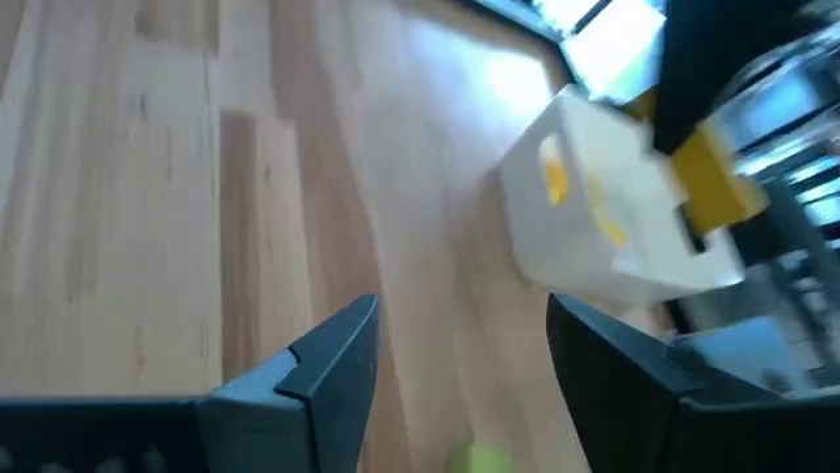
how far left-right is the white bin at pixel x=625, y=197 relative to the hand
No need to be exact.
Answer: right 21 centimetres
Approach-axis distance from fingertips to the white bin at pixel x=625, y=197, please. No need to be exact.
Answer: 36 centimetres
